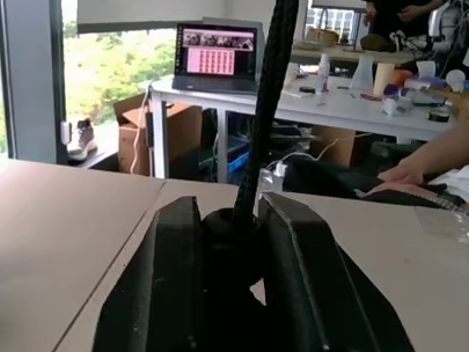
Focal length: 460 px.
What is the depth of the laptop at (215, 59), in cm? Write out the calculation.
Actual size ≈ 16.1 cm
Edges: (214, 90), (218, 25)
Size in the image = √((218 − 214)² + (90 − 25)²) = 65 px
Depth = focal length × actual size / size in the image = 460 × 16.1 / 65 = 113.9 cm
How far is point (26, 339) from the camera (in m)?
0.32
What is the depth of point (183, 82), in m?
1.10
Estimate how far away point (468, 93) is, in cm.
132.7
